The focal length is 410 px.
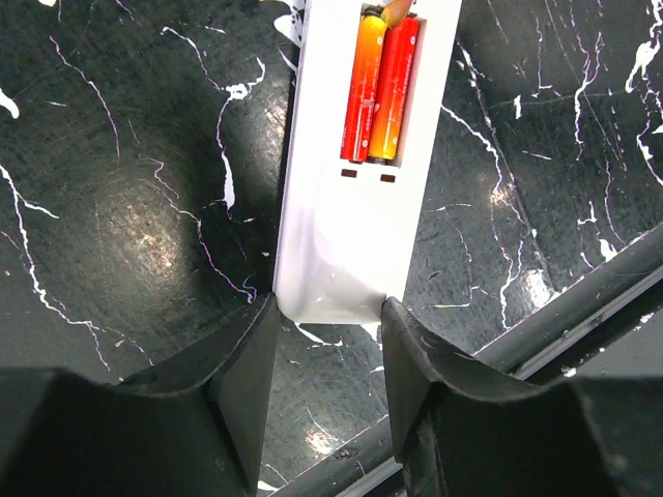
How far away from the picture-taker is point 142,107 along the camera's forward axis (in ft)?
0.42

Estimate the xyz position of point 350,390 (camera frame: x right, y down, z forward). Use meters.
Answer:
(0.008, 0.060, 0.176)

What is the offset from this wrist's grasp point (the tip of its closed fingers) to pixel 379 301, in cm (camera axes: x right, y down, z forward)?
(1.9, -0.1, 0.1)

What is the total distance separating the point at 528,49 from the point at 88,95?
158mm

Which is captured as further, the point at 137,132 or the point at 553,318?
the point at 553,318

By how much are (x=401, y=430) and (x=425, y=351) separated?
0.02 metres

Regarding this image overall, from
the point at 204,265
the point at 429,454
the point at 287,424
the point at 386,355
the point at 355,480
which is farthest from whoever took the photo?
the point at 355,480

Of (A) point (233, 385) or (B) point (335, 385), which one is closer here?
(A) point (233, 385)

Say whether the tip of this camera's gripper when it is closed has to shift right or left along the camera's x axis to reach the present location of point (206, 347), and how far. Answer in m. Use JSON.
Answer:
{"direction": "left", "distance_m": 0.027}

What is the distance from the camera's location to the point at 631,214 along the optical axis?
0.620 ft

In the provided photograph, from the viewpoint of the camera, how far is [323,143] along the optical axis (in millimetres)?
129

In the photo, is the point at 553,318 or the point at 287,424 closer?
the point at 287,424

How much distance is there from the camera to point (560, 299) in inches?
8.12

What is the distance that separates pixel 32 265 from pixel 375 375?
13.6 cm

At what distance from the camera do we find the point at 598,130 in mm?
173

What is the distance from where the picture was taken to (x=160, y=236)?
14.0cm

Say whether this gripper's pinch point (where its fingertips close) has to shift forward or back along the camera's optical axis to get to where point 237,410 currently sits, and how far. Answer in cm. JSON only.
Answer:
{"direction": "back", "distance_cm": 6.6}

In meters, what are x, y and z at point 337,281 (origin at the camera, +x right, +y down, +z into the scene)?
(0.002, 0.010, 0.144)

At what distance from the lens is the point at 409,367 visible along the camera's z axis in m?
0.09

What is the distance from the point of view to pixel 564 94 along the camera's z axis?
0.16 metres

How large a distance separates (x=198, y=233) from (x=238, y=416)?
0.252 feet

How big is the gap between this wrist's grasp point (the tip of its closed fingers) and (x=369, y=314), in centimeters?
1.6

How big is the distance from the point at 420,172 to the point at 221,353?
0.289 feet

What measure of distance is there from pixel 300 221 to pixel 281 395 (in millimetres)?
77

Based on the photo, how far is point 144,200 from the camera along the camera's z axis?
5.34 inches

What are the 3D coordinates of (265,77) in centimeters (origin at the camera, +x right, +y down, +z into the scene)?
(-2.3, -5.9, 13.5)

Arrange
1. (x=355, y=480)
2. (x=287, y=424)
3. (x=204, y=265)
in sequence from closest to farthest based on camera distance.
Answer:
(x=204, y=265) < (x=287, y=424) < (x=355, y=480)
